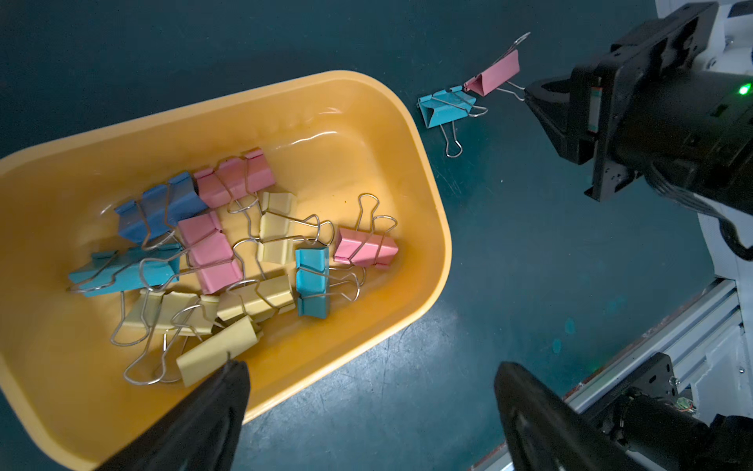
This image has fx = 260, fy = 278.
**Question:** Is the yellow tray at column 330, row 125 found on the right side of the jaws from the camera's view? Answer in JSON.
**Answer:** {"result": false}

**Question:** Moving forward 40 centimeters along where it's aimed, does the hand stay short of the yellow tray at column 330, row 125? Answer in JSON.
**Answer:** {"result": false}

